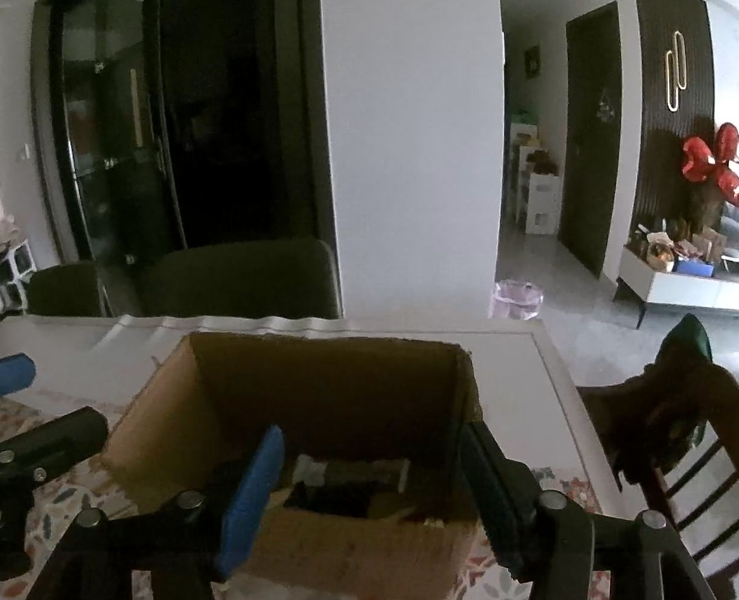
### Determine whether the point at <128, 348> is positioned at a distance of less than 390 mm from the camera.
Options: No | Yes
No

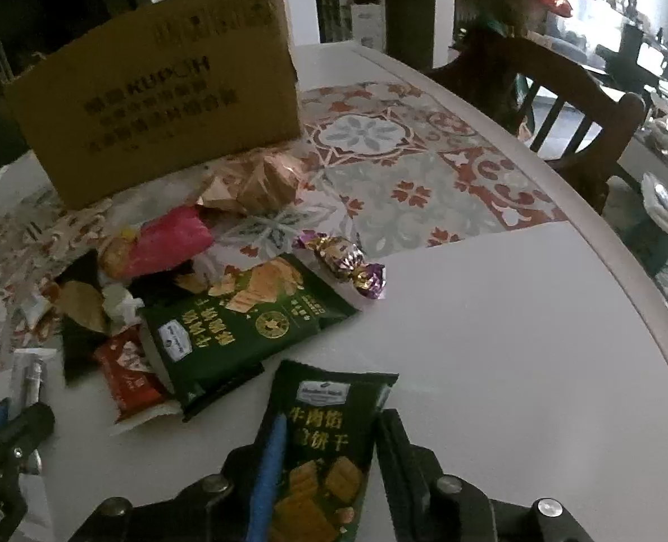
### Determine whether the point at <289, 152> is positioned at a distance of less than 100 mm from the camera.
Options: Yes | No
No

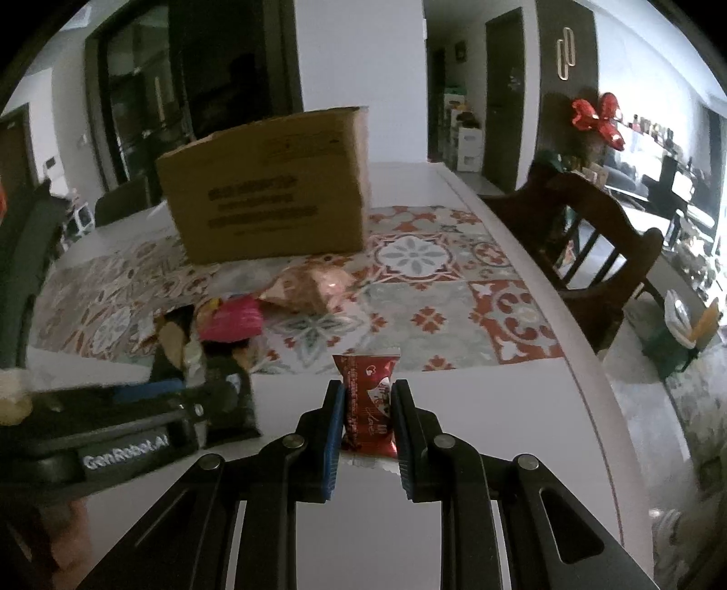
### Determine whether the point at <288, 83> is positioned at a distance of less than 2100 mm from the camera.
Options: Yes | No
Yes

